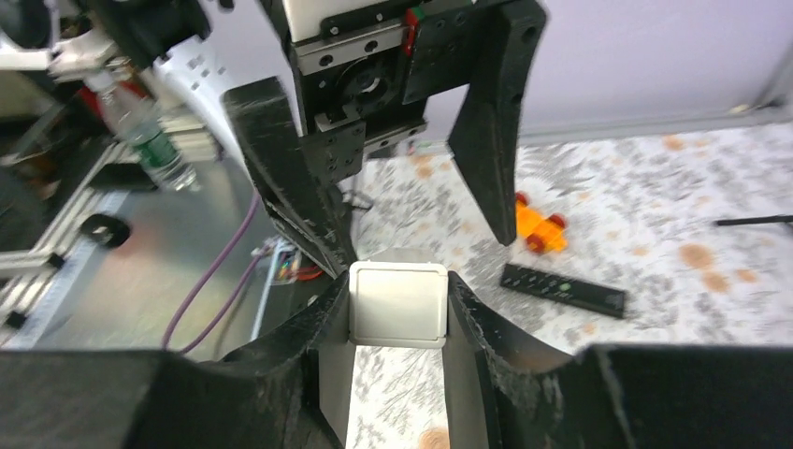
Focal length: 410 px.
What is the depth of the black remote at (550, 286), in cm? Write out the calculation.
Physical span ≈ 14.7 cm
Edge pixels: (502, 274), (623, 305)
Span in pixels = √((623 − 502)² + (305 − 274)²) = 125 px
Depth = focal length × physical span ÷ span in pixels = 410 × 14.7 ÷ 125 = 48.2 cm
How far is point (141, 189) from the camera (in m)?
0.769
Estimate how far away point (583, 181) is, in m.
0.631
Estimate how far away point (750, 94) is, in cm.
72.0
